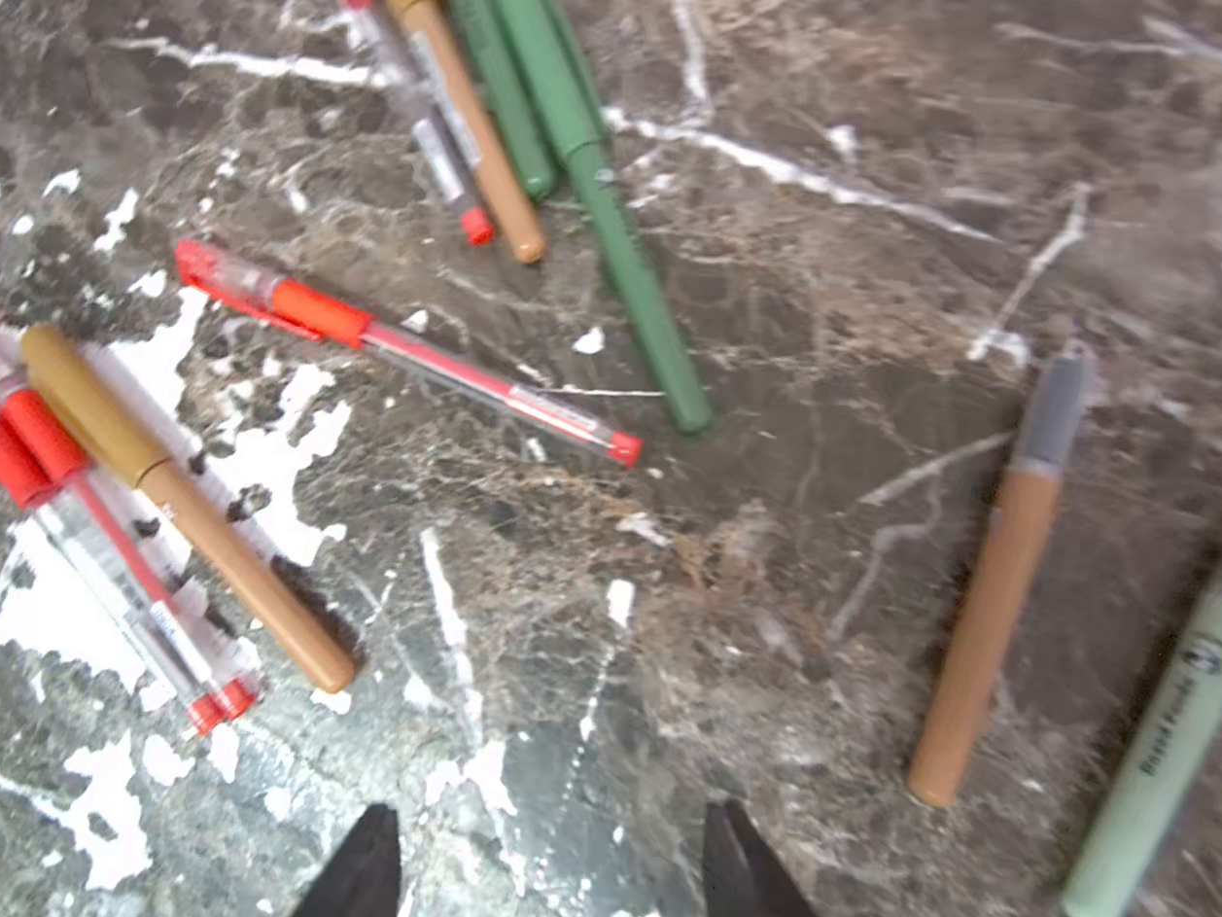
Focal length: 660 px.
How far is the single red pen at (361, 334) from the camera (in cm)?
19.6
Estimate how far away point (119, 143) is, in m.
0.214
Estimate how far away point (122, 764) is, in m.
0.191
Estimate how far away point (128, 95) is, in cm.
21.6
